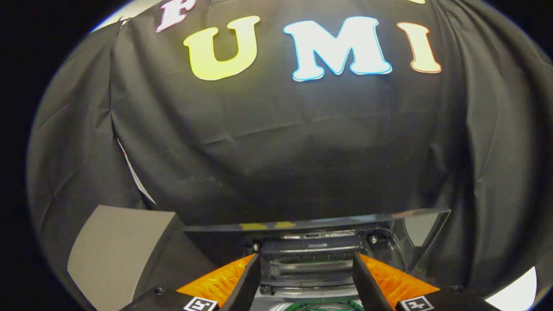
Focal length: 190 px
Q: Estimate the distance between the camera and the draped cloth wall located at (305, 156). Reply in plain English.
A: The z-distance from the camera to the draped cloth wall located at (305, 156) is 0.762 m.
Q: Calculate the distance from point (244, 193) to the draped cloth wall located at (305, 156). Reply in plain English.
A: The distance of point (244, 193) from the draped cloth wall located at (305, 156) is about 0.341 m.
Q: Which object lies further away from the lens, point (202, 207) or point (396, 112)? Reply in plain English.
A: Of point (202, 207) and point (396, 112), the more distant from the viewpoint is point (202, 207).
